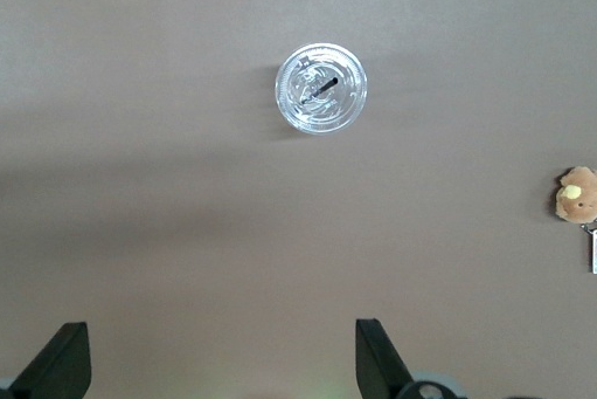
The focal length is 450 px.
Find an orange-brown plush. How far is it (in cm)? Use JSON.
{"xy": [581, 197], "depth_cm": 60.6}
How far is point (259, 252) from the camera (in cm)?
66.8
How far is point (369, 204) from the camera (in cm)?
64.8
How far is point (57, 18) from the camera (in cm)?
61.2
